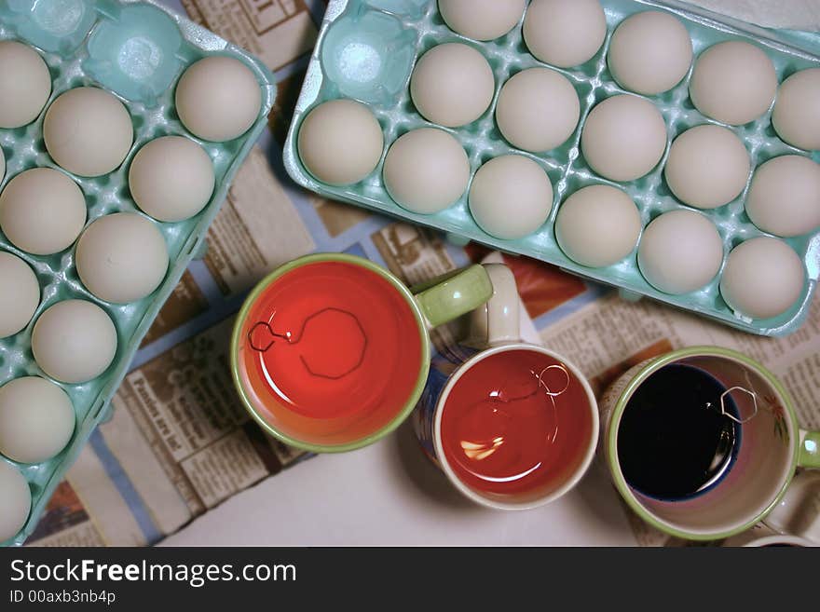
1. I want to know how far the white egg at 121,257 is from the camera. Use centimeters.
About 53cm
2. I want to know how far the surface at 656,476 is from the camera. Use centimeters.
About 56cm
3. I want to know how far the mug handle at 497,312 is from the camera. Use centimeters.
About 54cm
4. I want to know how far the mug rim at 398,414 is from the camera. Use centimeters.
About 52cm
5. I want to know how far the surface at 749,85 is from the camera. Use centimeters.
About 56cm
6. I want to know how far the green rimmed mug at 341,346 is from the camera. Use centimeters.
About 58cm
